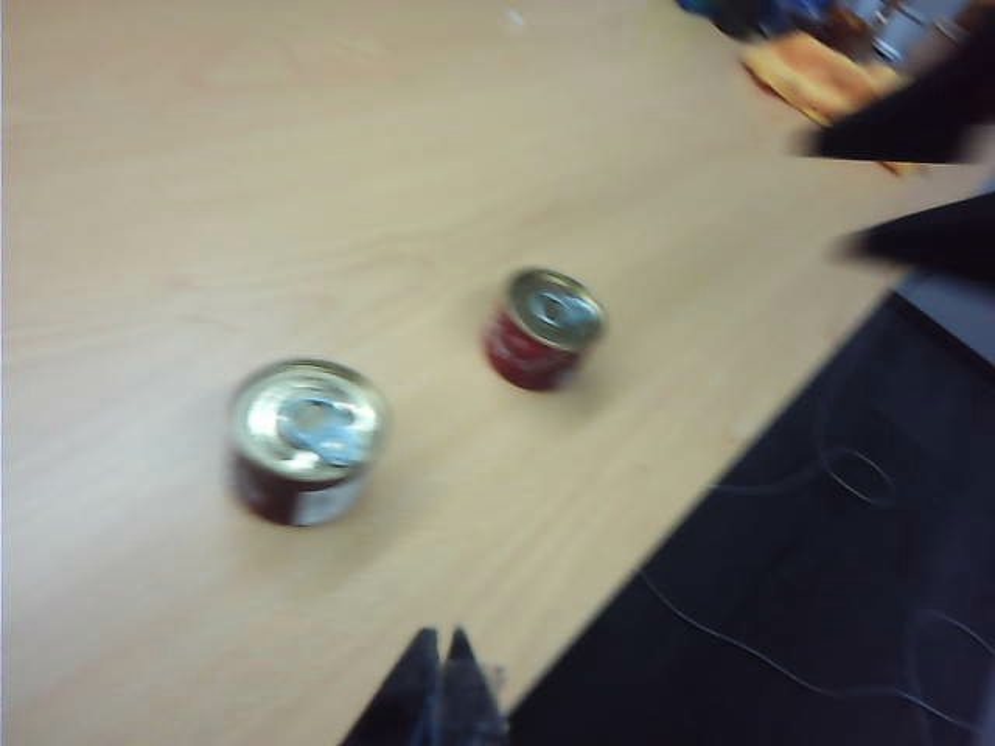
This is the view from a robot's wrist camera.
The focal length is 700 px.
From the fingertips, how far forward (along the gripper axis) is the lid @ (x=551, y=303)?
26.2 cm
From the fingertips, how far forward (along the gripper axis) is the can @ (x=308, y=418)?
15.6 cm
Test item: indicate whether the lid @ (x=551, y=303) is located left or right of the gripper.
Right
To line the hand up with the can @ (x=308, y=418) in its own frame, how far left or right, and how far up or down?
6.7 cm left, then 6.2 cm down
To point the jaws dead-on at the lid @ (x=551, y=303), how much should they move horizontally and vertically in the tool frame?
2.7 cm right, then 6.1 cm down
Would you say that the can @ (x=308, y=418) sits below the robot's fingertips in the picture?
No
